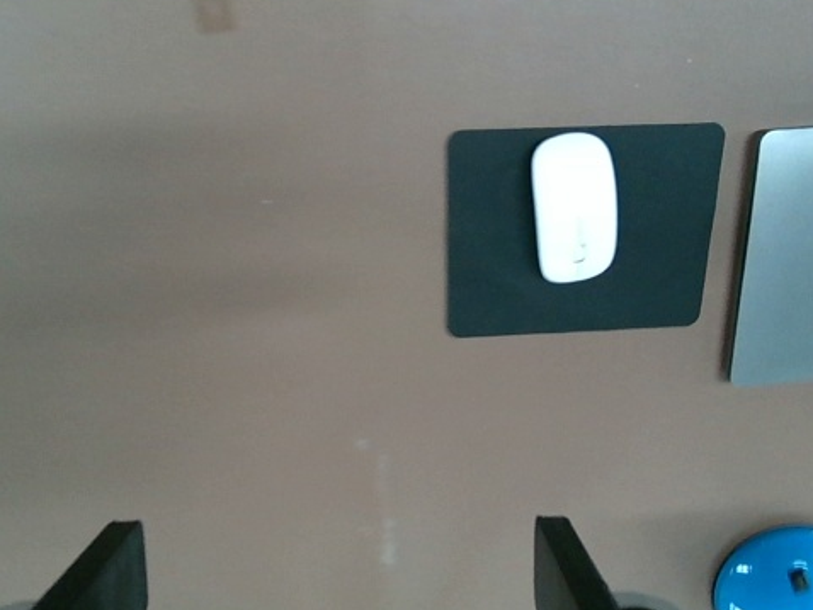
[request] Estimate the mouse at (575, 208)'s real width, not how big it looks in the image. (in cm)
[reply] 6.1
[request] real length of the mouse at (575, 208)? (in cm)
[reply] 11.1
